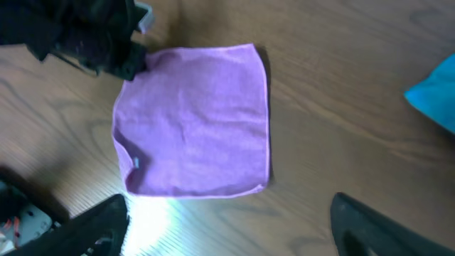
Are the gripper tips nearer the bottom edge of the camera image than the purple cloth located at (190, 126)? Yes.
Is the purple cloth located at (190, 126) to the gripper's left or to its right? Left.
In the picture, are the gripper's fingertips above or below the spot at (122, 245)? Above.
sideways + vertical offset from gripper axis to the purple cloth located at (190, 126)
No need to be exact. Left by 3 inches, down by 4 inches.
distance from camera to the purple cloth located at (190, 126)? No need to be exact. Around 17 inches.
